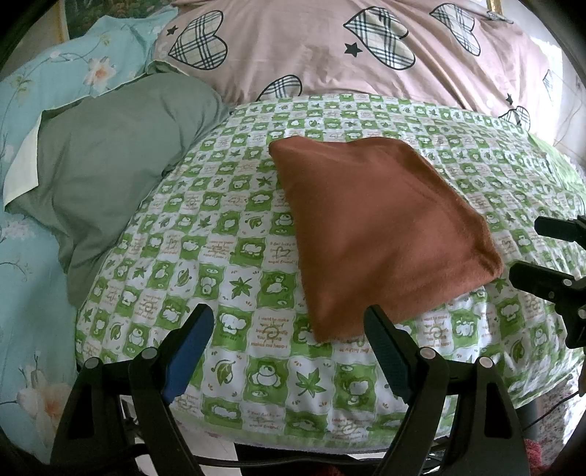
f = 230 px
Comparing the point at (123, 289) and the point at (355, 257), the smaller distance from the camera belongs to the point at (355, 257).
The point at (114, 327) has a depth from the camera of 213 mm.
Measured from the camera, the point at (213, 85) sits behind the point at (107, 182) by 227 mm.
The distance between the camera and the point at (431, 369) comes out to 60 mm.
The segment joining the point at (114, 327) and the point at (213, 85) has a length of 645 mm.
The camera is separated from the point at (116, 215) by 312 mm.
